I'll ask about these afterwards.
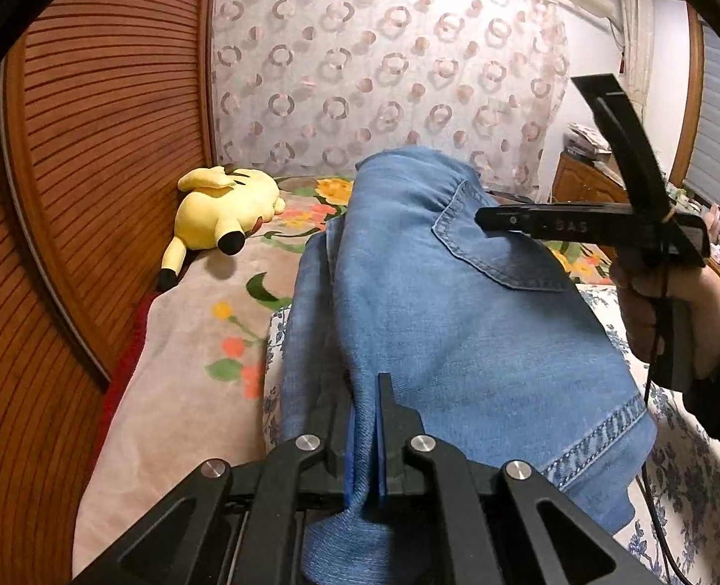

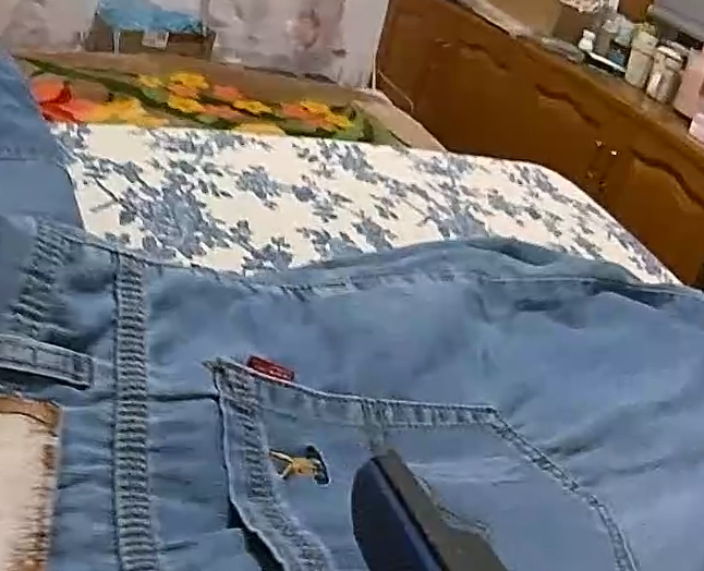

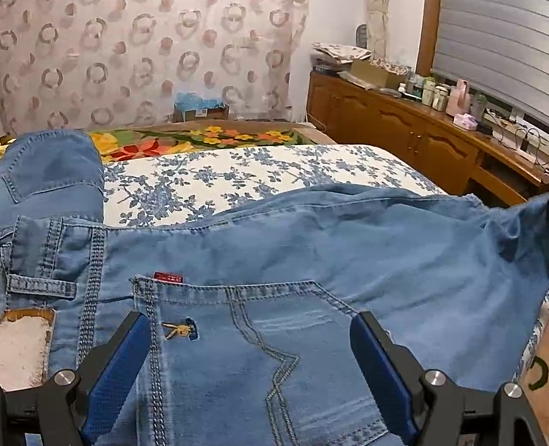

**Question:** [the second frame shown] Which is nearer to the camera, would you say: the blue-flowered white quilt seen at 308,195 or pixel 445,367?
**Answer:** pixel 445,367

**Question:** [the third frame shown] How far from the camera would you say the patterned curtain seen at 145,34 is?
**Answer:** around 154.1 cm

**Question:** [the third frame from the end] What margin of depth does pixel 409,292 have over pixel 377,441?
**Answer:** around 7.4 cm

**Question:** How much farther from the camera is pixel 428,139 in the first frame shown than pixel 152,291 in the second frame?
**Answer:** 144.8 cm

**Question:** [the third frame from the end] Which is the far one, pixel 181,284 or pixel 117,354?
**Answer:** pixel 181,284

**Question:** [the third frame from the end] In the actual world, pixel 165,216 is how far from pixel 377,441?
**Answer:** around 76.2 cm

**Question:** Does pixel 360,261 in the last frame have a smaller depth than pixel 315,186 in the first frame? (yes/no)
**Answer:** yes

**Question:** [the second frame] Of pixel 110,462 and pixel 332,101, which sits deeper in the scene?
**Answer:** pixel 332,101

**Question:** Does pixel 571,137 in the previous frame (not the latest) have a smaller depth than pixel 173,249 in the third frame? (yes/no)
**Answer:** no

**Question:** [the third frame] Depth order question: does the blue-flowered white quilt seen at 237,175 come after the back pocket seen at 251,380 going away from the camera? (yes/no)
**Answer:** yes

